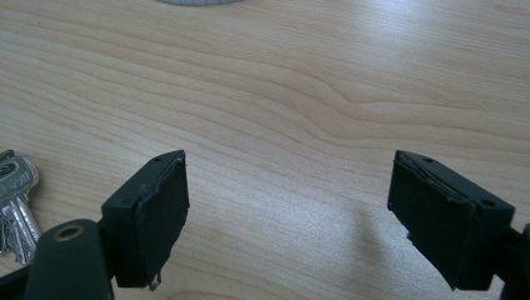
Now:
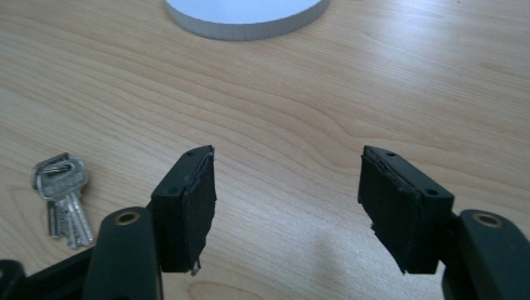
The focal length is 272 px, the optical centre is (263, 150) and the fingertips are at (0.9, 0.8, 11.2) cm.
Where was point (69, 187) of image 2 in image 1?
[13, 191]
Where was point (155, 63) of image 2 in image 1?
[116, 37]
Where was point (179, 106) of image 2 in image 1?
[146, 85]
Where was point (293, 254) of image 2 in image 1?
[291, 248]
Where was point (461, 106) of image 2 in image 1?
[477, 57]
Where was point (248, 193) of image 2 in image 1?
[233, 179]
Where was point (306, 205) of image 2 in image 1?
[304, 188]
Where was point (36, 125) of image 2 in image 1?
out of view
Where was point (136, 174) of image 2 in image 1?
[99, 168]
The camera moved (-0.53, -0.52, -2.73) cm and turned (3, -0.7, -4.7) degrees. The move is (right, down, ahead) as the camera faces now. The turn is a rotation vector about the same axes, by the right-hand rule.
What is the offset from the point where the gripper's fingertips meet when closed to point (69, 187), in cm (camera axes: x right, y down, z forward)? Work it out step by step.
In image 1: (13, 191)
Lens distortion: small
With the camera's turn undone = (13, 191) rotated by (-3, 0.7, 4.7) degrees = (14, 185)
Parallax in x = 14 − 69 = -55 px
Pixels from centre = 14 − 263 = -249 px
Depth = (focal length × move right − pixels from centre × move ahead) ÷ parallax = (272 × (-0.53) − (-249) × (-2.73)) ÷ (-55) = (-144.16 − 679.77) ÷ (-55) = -823.93 ÷ (-55) = 15.0 cm
Right of the camera = (x − centre x) × depth ÷ focal length = (69 − 263) × 15.0 ÷ 272 = -10.7 cm
Down from the camera = (y − centre y) × depth ÷ focal length = (187 − 150) × 15.0 ÷ 272 = 2.0 cm
Offset = (right, down, depth) − fingertips = (-10.7, 2.0, 15.0) − (0.9, 0.8, 11.2) = (-11.6, 1.2, 3.8) cm
Is that point where the fingertips would close? no
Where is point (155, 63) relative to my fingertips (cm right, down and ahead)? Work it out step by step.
In image 1: (116, 37)
Lens distortion: small
With the camera's turn undone = (116, 37) rotated by (-3, 0.7, 4.7) degrees = (132, 43)
Parallax in x = 132 − 155 = -23 px
Pixels from centre = 132 − 263 = -131 px
Depth = (focal length × move right − pixels from centre × move ahead) ÷ parallax = (272 × (-0.53) − (-131) × (-2.73)) ÷ (-23) = (-144.16 − 357.63) ÷ (-23) = -501.79 ÷ (-23) = 21.8 cm
Right of the camera = (x − centre x) × depth ÷ focal length = (155 − 263) × 21.8 ÷ 272 = -8.7 cm
Down from the camera = (y − centre y) × depth ÷ focal length = (63 − 150) × 21.8 ÷ 272 = -7.0 cm
Offset = (right, down, depth) − fingertips = (-8.7, -7.0, 21.8) − (0.9, 0.8, 11.2) = (-9.6, -7.8, 10.6) cm
Is that point where the fingertips would close? no
